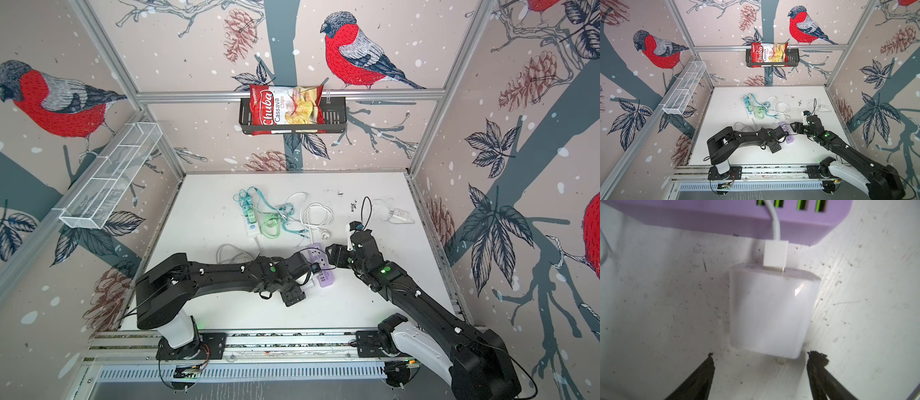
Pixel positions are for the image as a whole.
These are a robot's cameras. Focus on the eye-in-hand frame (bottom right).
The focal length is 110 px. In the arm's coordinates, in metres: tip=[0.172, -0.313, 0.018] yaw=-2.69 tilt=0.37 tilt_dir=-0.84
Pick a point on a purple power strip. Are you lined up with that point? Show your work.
Purple power strip: pixel (721, 216)
Spot straight below the gripper: (759, 354)
Gap right in the picture ~ -0.020 m
Gap up in the picture ~ 0.099 m
Picture right, in the arm's axes = (cos(yaw), sin(yaw)) = (cos(-2.69), sin(-2.69)) = (-0.900, -0.436)
Picture up, in the arm's axes = (-sin(yaw), cos(yaw)) = (0.436, -0.900)
Move = gap right * picture right + gap up * picture up = -0.020 * (-0.900, -0.436) + 0.099 * (0.436, -0.900) = (0.061, -0.080) m
Goal = tip + move = (0.172, -0.313) + (0.061, -0.080) = (0.233, -0.393) m
Distance to move = sqrt(0.061**2 + (-0.080)**2) = 0.101 m
Lined up (within 0.02 m)? 0.101 >= 0.02, so no
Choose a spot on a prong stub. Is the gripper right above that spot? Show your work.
Prong stub: pixel (781, 361)
Spot straight below the gripper: (759, 354)
Gap right in the picture ~ 0.020 m
Gap up in the picture ~ -0.005 m
Picture right, in the arm's axes = (cos(yaw), sin(yaw)) = (cos(-2.69), sin(-2.69)) = (-0.900, -0.436)
Picture up, in the arm's axes = (-sin(yaw), cos(yaw)) = (0.436, -0.900)
Move = gap right * picture right + gap up * picture up = 0.020 * (-0.900, -0.436) + (-0.005) * (0.436, -0.900) = (-0.020, -0.004) m
Goal = tip + move = (0.172, -0.313) + (-0.020, -0.004) = (0.152, -0.317) m
Distance to move = sqrt((-0.020)**2 + (-0.004)**2) = 0.02040 m
Lined up (within 0.02 m)? 0.02040 >= 0.02, so no
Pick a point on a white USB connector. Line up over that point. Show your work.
White USB connector: pixel (776, 253)
Spot straight below the gripper: (759, 354)
Gap right in the picture ~ 0.013 m
Gap up in the picture ~ 0.077 m
Picture right, in the arm's axes = (cos(yaw), sin(yaw)) = (cos(-2.69), sin(-2.69)) = (-0.900, -0.436)
Picture up, in the arm's axes = (-sin(yaw), cos(yaw)) = (0.436, -0.900)
Move = gap right * picture right + gap up * picture up = 0.013 * (-0.900, -0.436) + 0.077 * (0.436, -0.900) = (0.022, -0.075) m
Goal = tip + move = (0.172, -0.313) + (0.022, -0.075) = (0.194, -0.388) m
Distance to move = sqrt(0.022**2 + (-0.075)**2) = 0.078 m
Lined up before the move (within 0.02 m)? 0.078 >= 0.02, so no
